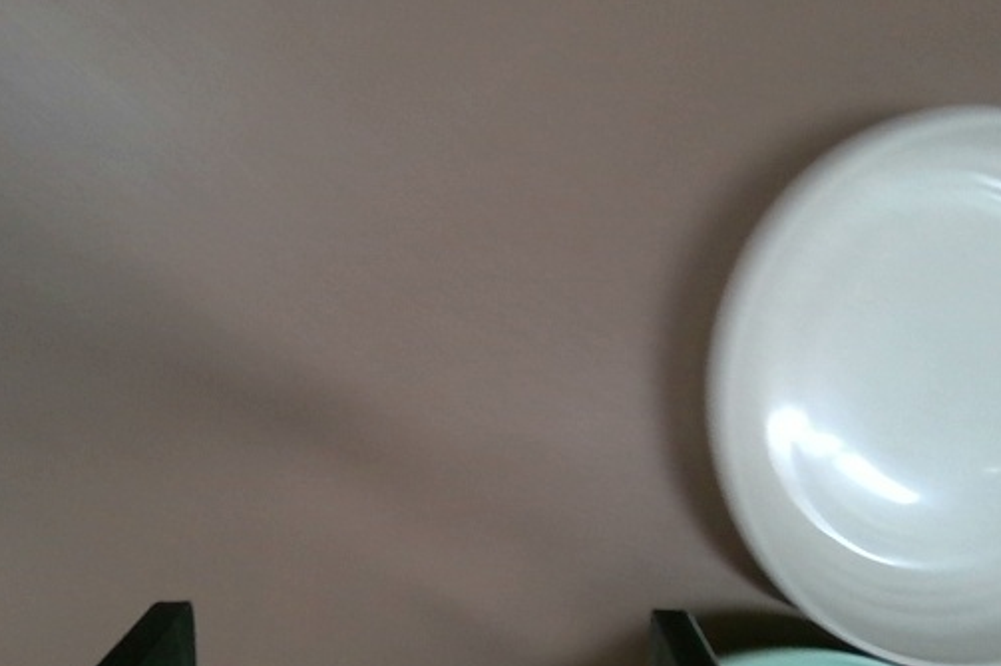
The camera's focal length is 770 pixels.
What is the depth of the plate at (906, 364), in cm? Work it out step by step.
Actual size ≈ 19.1 cm
Edge pixels: (905, 118), (905, 661)
Apparent size = 661 − 118 = 543 px
Depth = focal length × actual size ÷ apparent size = 770 × 19.1 ÷ 543 = 27.1 cm
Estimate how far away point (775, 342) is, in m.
0.276
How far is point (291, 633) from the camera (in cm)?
26.3
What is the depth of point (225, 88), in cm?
25.5
